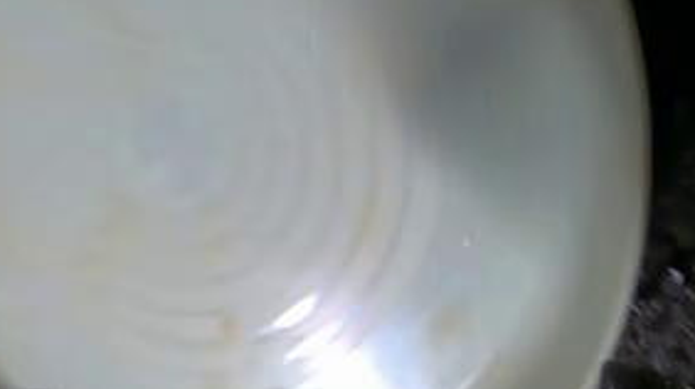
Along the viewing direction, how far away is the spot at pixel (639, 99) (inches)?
5.5 inches

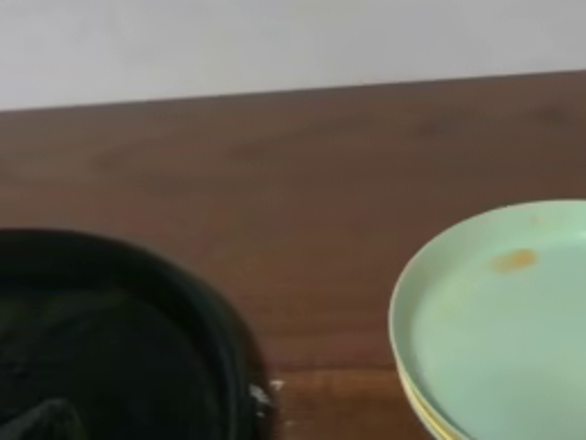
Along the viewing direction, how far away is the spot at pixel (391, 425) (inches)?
12.3 inches

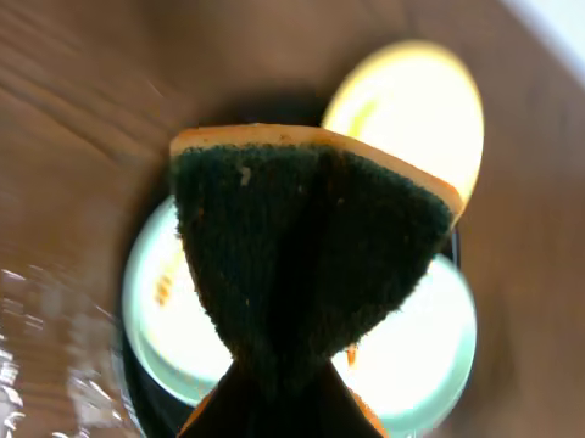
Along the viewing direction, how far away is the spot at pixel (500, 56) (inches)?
19.4 inches

